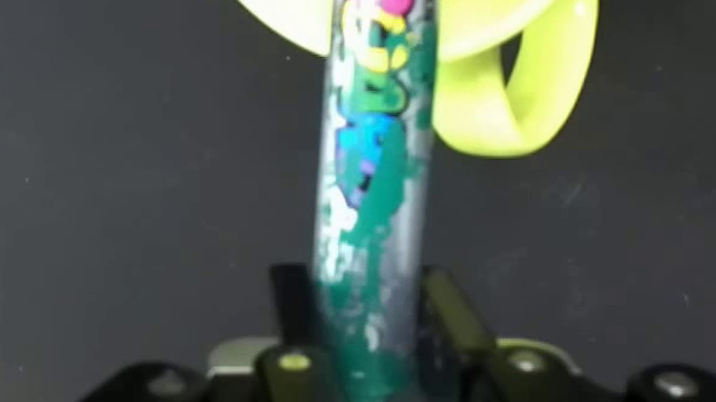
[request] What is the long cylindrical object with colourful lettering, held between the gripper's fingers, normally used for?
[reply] It is normally used for drawing or colouring.
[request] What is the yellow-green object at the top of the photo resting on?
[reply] a dark grey surface
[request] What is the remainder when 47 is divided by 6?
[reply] 5
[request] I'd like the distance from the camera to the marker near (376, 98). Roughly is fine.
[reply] 15cm.
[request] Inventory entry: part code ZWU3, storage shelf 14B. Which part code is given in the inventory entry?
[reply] ZWU3
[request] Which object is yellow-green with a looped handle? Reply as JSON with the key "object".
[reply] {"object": "mug"}
